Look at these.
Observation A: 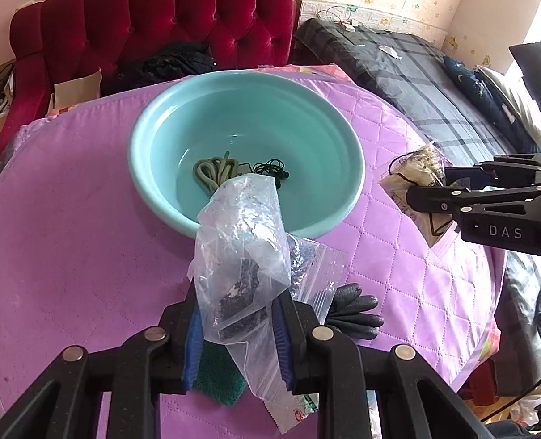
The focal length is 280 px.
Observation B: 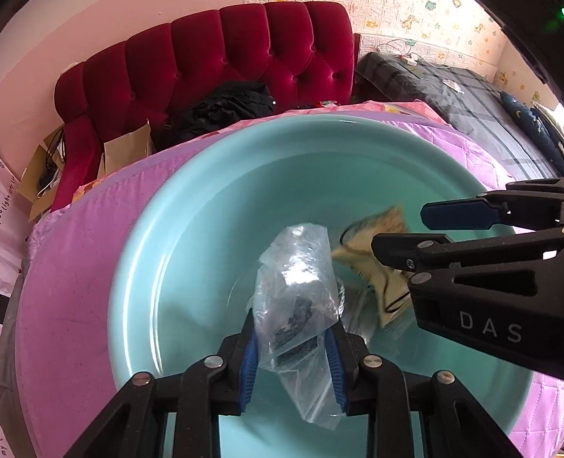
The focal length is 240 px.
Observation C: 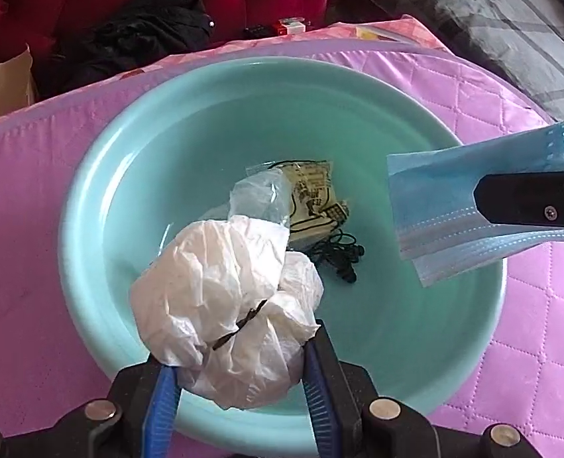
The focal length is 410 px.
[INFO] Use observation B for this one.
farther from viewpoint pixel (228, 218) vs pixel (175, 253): pixel (228, 218)
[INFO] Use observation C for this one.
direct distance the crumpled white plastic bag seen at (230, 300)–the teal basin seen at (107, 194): 181mm
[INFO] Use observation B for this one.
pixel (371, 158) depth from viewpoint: 180mm
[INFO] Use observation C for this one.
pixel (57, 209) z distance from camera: 317mm
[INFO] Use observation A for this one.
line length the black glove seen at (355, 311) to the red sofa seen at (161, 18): 1155mm
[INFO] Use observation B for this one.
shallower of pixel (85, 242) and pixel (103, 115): pixel (85, 242)
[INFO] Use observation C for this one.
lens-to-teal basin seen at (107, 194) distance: 244mm
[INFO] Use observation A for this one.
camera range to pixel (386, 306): 322mm
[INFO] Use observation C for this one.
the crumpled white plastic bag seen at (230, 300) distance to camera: 97mm
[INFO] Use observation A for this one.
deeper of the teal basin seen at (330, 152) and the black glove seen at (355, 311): the teal basin
